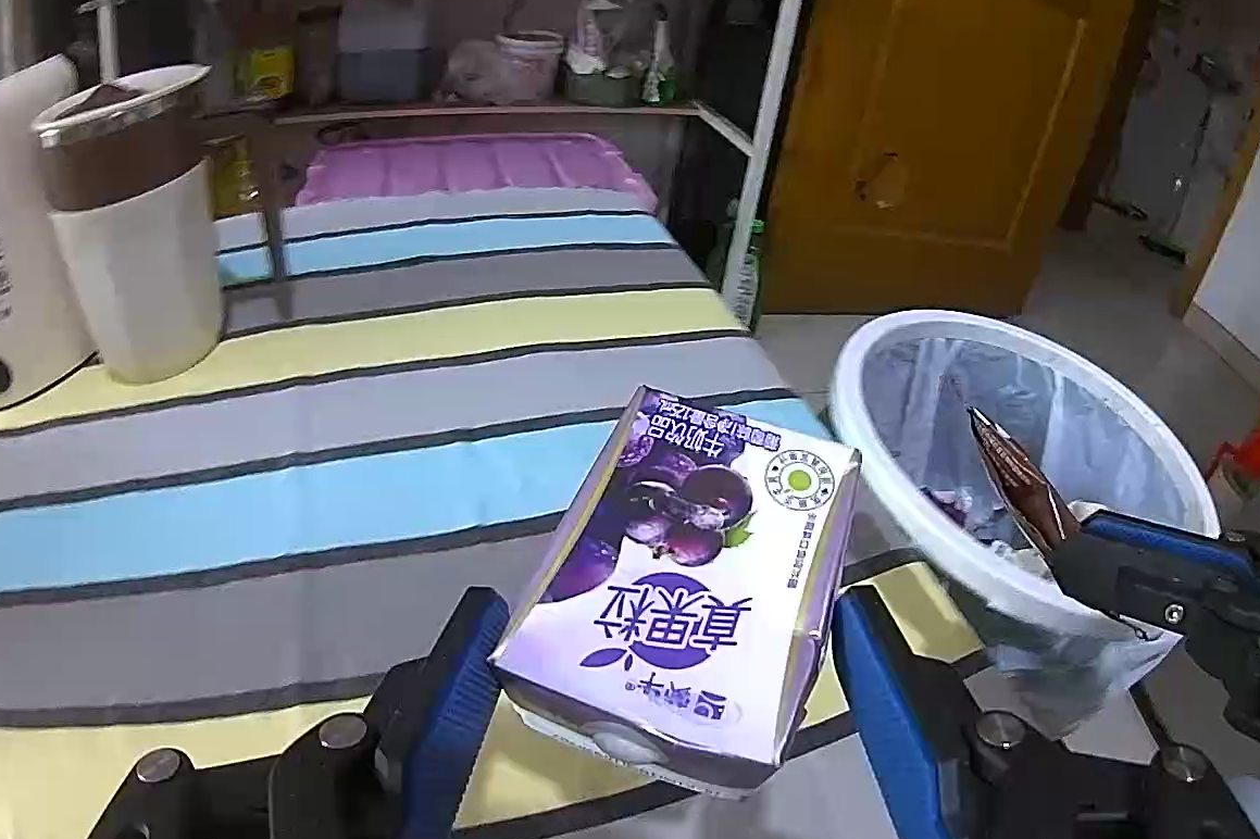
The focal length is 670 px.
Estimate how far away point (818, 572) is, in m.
0.120
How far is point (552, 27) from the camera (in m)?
1.160
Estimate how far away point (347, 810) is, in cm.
6.2
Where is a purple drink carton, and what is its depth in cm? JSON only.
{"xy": [666, 637], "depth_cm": 10.9}
